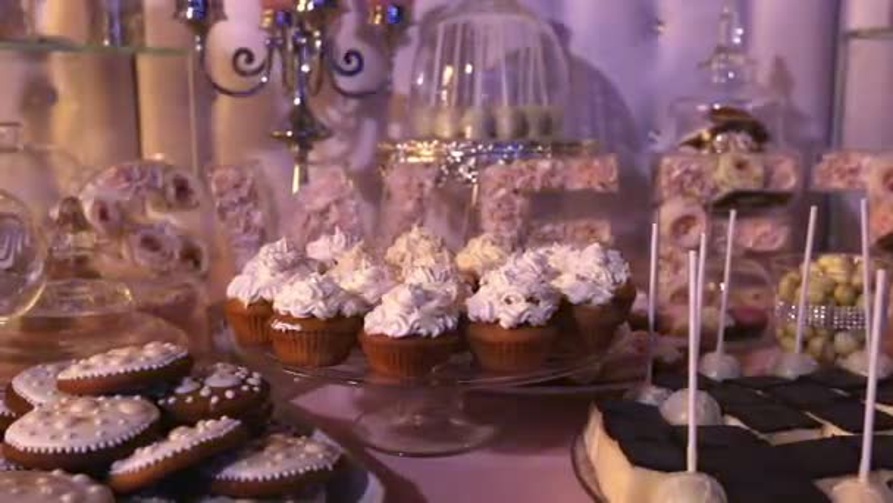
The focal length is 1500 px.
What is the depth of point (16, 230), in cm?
112.5
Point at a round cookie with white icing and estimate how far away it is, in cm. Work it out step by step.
Position in the image: (175, 453)
Edge pixels: (109, 481), (241, 425)
Apparent size = √((241 - 109)² + (481 - 425)²) = 143 px
Actual size ≈ 8.1 cm
Depth = focal length · actual size / apparent size = 1500 · 8.1 / 143 = 85.0 cm
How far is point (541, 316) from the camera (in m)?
1.00
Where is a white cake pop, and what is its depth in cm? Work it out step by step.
Position in the image: (718, 356)
Edge pixels: (718, 380), (732, 211)
Apparent size = √((732 - 718)² + (380 - 211)²) = 170 px
Actual size ≈ 12.1 cm
Depth = focal length · actual size / apparent size = 1500 · 12.1 / 170 = 106.8 cm
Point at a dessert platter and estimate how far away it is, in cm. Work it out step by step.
Position in the image: (428, 324)
Edge pixels: (231, 327), (624, 318)
Apparent size = √((624 - 231)² + (327 - 318)²) = 393 px
Actual size ≈ 27.0 cm
Depth = focal length · actual size / apparent size = 1500 · 27.0 / 393 = 103.1 cm
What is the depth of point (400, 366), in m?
0.98
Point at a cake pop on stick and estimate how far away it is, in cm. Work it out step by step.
Position in the image: (651, 341)
Edge pixels: (648, 403), (655, 222)
Apparent size = √((655 - 648)² + (403 - 222)²) = 181 px
Actual size ≈ 12.1 cm
Depth = focal length · actual size / apparent size = 1500 · 12.1 / 181 = 100.3 cm
